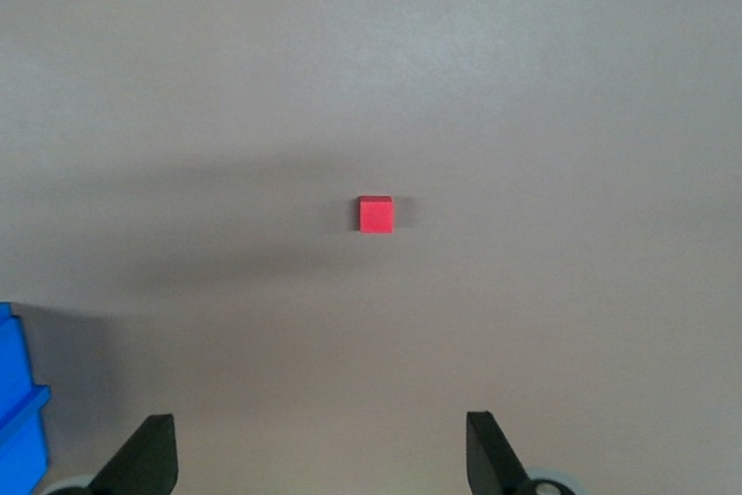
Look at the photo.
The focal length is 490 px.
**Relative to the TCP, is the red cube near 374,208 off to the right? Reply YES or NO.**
YES.

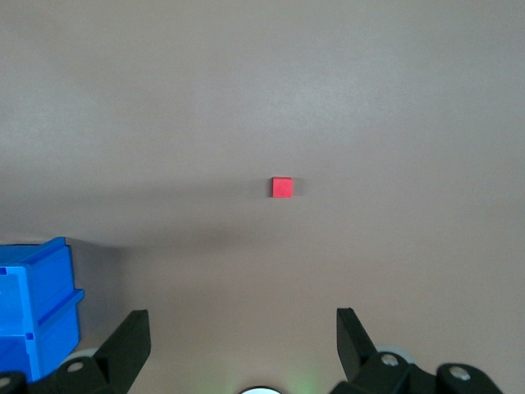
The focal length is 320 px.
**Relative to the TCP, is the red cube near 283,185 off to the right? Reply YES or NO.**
YES.

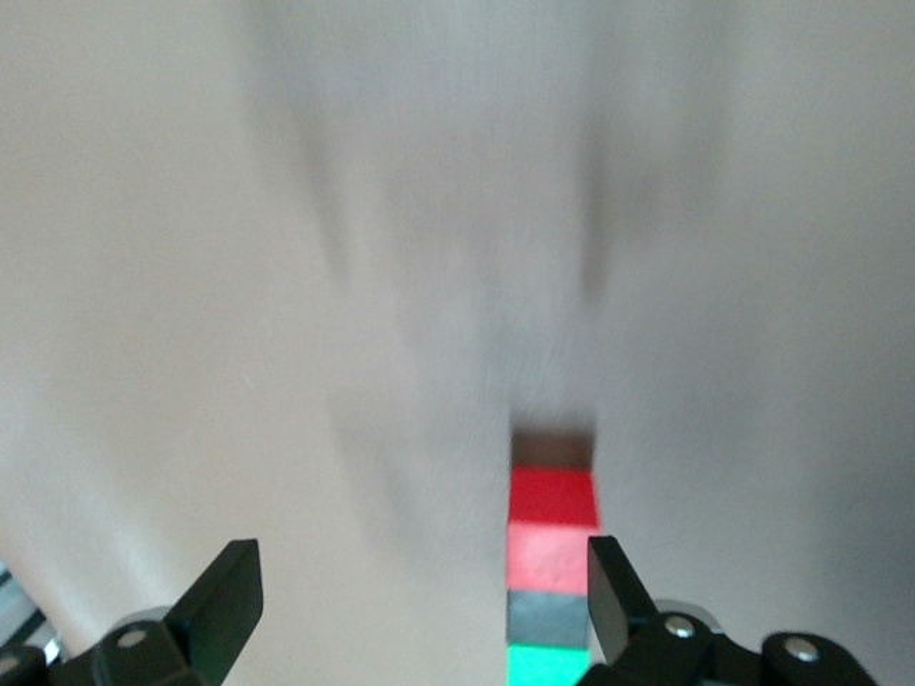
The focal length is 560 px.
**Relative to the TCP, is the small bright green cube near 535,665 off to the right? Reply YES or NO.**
YES.

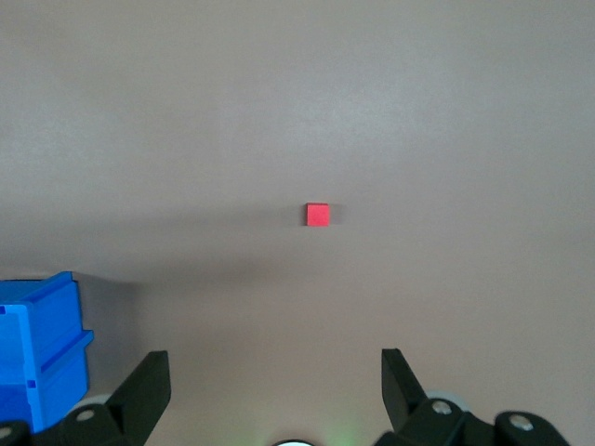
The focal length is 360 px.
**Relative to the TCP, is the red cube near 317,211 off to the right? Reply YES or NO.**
YES.

